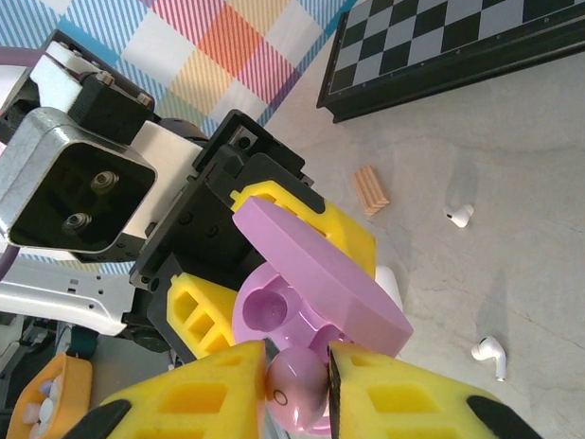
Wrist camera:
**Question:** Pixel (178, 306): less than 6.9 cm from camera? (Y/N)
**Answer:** N

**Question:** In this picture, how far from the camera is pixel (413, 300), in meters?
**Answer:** roughly 0.363 m

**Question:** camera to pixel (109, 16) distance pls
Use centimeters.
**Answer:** roughly 55.8 cm

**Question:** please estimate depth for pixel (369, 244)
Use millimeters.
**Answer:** roughly 141 mm

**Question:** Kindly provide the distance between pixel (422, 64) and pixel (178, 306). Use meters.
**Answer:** roughly 0.395 m

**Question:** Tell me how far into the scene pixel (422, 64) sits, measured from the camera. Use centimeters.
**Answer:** roughly 42.1 cm

